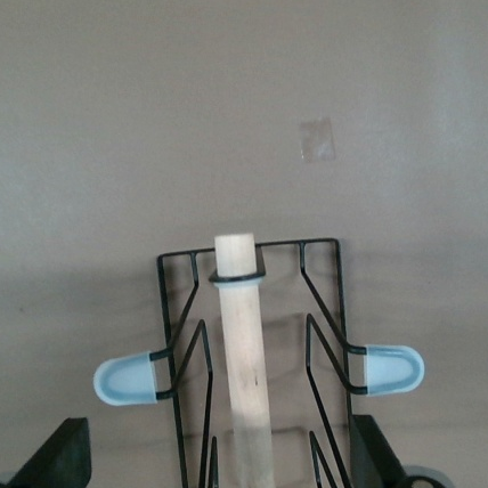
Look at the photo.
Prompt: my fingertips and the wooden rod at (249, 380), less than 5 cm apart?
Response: yes

